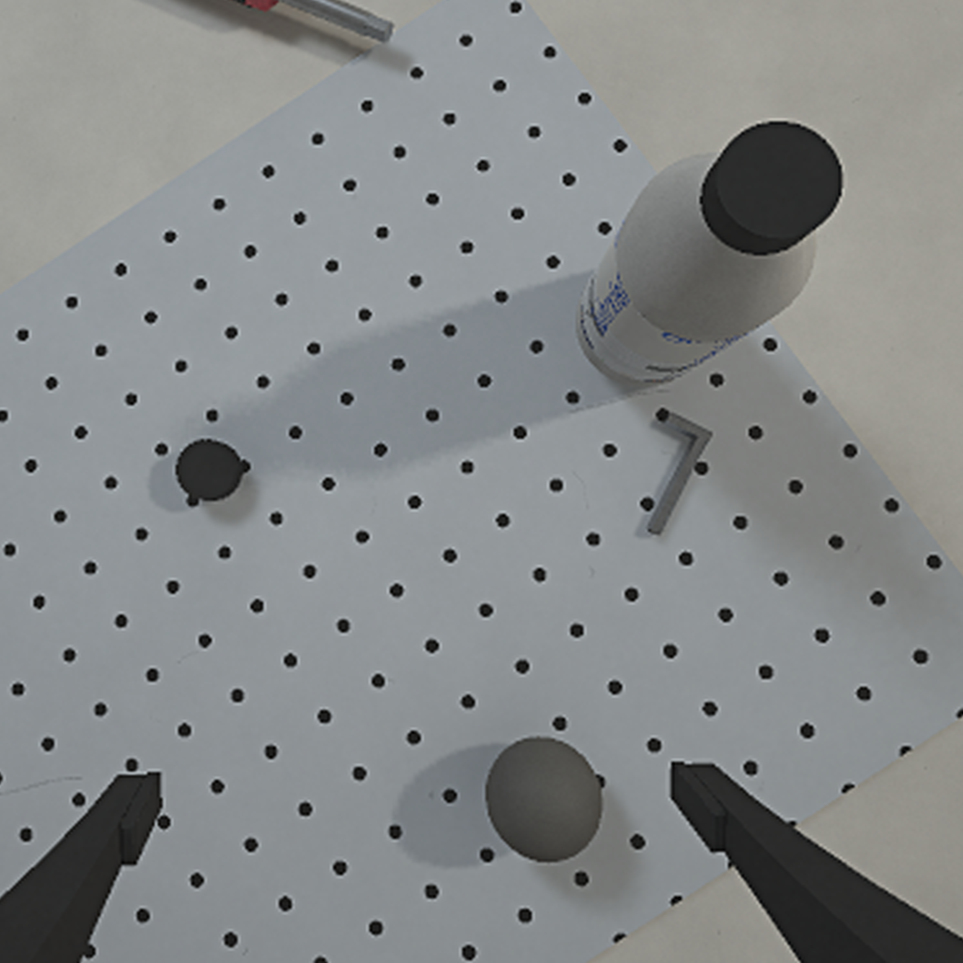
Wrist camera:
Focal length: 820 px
Operator check: the ball left or right of TCP? Right.
Side offset from my fingertips to the bottle? No need to be exact. Right 8cm.
How do I reposition the tool tip sideways and up or down so it's aimed at the hex key? No need to be exact. Right 12cm; up 3cm.
How far apart sideways are the gripper tips and the cap, and in what direction? No need to be exact. Left 7cm.
Along the gripper's pointing direction, how far is the fingertip plane from the hex key? No need to be exact. 19cm.
